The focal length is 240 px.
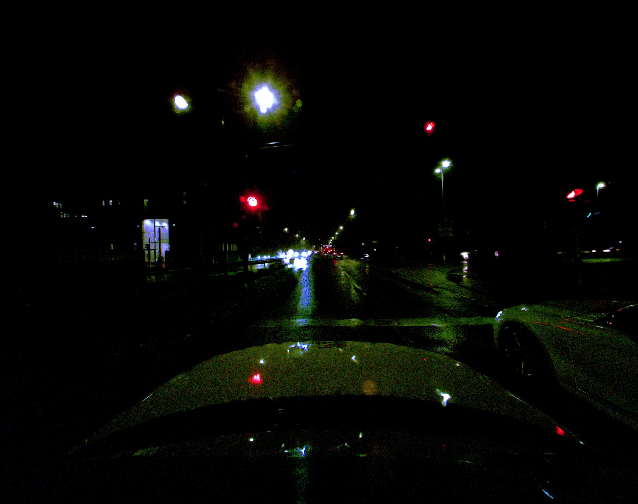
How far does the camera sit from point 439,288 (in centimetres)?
931

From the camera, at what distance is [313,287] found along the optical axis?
1009 cm

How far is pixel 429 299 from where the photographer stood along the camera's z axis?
7.40 m

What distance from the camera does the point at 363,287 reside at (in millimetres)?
10078

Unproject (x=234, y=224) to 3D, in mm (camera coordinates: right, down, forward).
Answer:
(-23660, -6780, 63240)

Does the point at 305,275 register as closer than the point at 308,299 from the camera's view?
No

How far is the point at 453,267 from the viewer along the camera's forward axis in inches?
722

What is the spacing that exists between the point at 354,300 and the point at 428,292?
2895 mm

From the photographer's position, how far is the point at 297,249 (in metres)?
42.2

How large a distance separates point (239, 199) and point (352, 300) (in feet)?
17.7

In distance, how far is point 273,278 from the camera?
11.5 m

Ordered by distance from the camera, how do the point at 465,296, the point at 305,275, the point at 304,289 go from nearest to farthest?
the point at 465,296, the point at 304,289, the point at 305,275

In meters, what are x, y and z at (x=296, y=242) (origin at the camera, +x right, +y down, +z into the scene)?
(-4.71, -1.42, 42.14)

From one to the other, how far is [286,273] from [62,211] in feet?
37.6

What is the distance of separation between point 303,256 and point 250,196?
33.7 meters

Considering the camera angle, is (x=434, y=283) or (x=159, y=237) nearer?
(x=434, y=283)

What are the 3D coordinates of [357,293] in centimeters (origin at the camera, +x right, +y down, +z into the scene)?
(124, 152, 863)

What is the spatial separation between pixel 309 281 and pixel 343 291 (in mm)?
3504

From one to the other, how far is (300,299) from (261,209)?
3568 millimetres

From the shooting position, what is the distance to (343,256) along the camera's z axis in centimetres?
4125

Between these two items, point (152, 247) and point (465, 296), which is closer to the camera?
point (465, 296)

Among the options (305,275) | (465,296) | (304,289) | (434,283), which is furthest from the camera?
(305,275)

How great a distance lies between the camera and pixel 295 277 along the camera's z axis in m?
13.8
